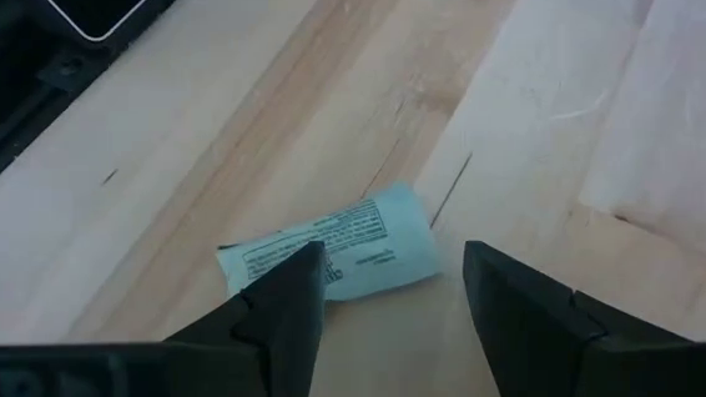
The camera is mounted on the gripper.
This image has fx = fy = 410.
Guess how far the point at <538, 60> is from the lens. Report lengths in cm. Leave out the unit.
14.2
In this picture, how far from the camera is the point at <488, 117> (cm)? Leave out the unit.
13.5
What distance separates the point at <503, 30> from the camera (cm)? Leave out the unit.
15.1
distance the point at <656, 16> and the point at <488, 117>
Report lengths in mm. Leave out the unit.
78
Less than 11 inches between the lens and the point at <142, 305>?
Yes.
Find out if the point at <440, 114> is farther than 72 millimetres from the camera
Yes.
